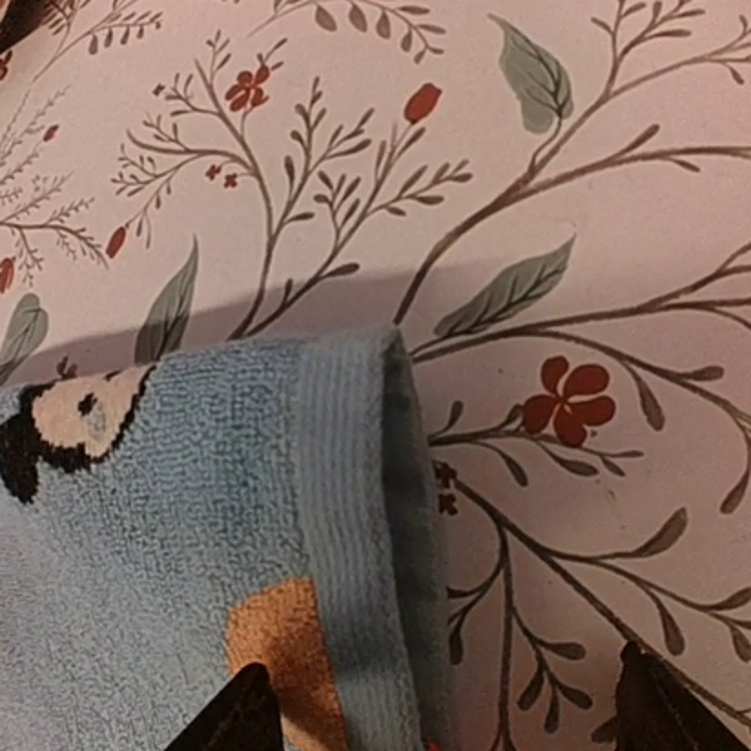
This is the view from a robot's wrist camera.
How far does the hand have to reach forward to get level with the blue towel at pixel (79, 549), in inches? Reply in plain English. Something like 0.9 in.
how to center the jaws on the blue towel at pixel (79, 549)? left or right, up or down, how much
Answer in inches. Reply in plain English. 3.0 in left and 0.3 in up.
